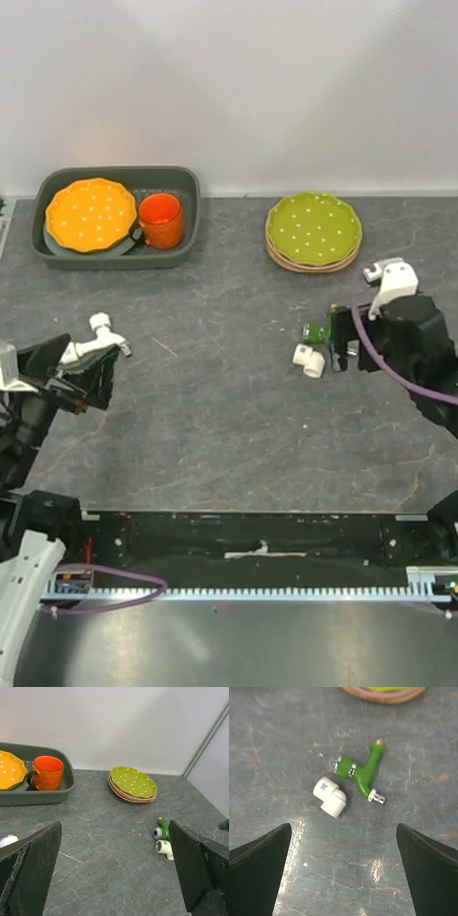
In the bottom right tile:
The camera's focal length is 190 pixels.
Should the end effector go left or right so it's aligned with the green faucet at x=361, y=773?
right
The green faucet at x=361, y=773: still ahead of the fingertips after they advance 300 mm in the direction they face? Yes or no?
no
